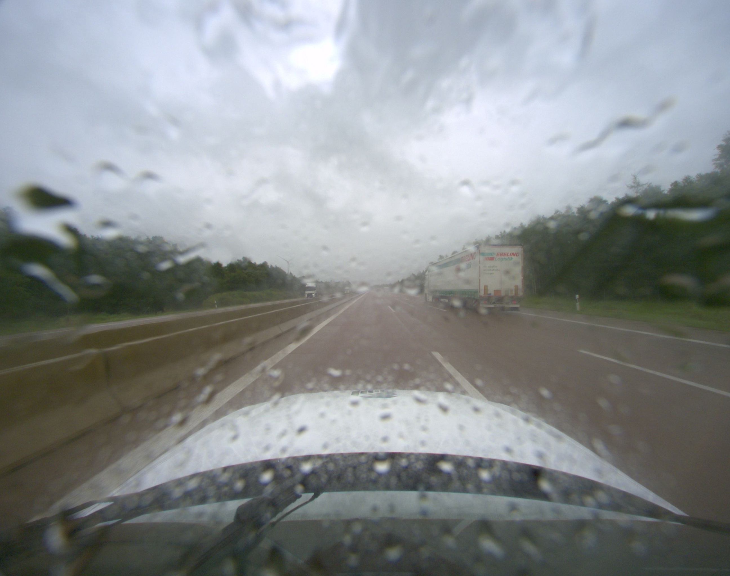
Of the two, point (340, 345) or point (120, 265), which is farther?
point (120, 265)

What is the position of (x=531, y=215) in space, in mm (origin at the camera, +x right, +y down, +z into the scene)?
(8411, -3648, 14209)

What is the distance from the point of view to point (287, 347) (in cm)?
726

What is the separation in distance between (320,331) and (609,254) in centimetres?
3169

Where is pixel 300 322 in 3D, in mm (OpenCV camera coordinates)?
(-2950, 1505, 11650)

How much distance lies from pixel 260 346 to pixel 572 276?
41.1 meters

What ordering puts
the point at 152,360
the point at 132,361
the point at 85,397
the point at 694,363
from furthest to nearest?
the point at 694,363, the point at 152,360, the point at 132,361, the point at 85,397

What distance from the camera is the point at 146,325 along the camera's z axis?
6771 millimetres

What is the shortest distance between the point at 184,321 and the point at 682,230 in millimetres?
37725

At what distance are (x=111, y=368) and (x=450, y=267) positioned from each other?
20.5 meters

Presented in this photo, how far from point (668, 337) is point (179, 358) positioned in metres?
12.6

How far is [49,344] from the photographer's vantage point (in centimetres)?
469

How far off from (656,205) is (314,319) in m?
35.1

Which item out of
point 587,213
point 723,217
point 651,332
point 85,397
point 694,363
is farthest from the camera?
point 587,213

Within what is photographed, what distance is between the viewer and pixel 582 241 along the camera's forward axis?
115 ft

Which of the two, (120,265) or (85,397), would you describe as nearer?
(85,397)

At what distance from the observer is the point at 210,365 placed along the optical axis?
5.15m

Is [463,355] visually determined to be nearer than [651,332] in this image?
Yes

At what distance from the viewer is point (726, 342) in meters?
7.29

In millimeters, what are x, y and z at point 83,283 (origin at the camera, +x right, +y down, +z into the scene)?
(-48860, -511, 46509)

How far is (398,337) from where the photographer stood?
8.70 m

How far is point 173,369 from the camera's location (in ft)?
14.4

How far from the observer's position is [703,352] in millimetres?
6217
